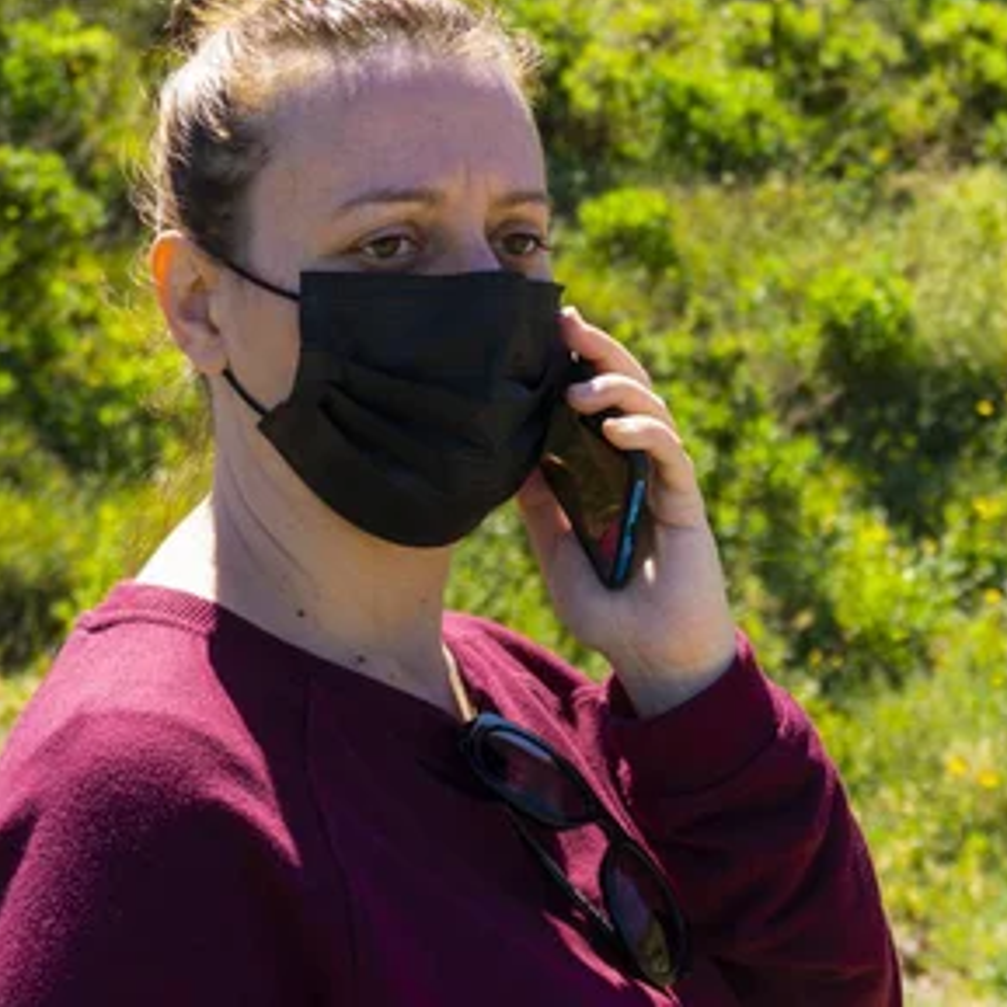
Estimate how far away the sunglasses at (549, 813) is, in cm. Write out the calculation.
Edges: (473, 716), (683, 967)
Real size ≈ 26.6 cm
Apparent size = sqrt((683 - 473)^2 + (967 - 716)^2) = 327 px
Focal length ≈ 2070 px
Depth = focal length * real size / apparent size = 2070 * 26.6 / 327 = 168.4 cm
